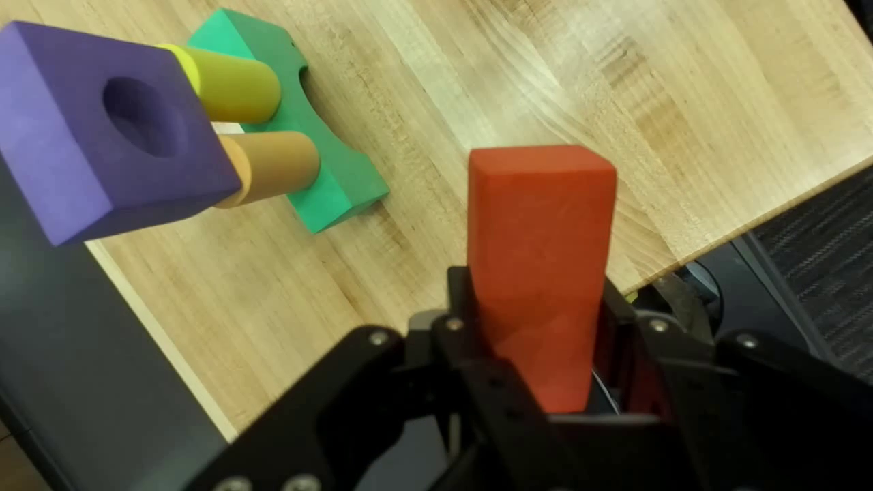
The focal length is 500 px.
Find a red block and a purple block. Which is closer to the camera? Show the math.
Red block: pixel (542, 217), depth ≈ 13.3 cm
Purple block: pixel (68, 129), depth ≈ 17.8 cm
Depths: 13.3 < 17.8
Answer: red block
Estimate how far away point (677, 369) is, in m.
0.101
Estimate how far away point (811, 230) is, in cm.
117.1
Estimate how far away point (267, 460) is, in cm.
8.1
